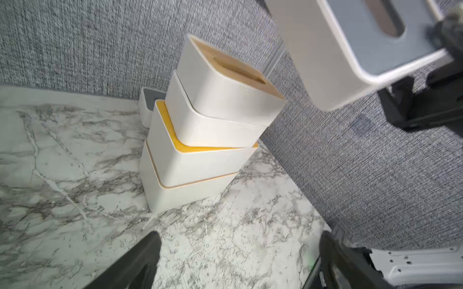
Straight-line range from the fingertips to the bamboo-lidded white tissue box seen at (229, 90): 0.174 meters.
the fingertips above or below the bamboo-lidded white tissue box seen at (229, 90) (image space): Below.
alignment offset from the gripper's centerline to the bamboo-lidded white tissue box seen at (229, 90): Left 0.010 meters and up 0.053 meters.
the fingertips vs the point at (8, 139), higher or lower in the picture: Lower.
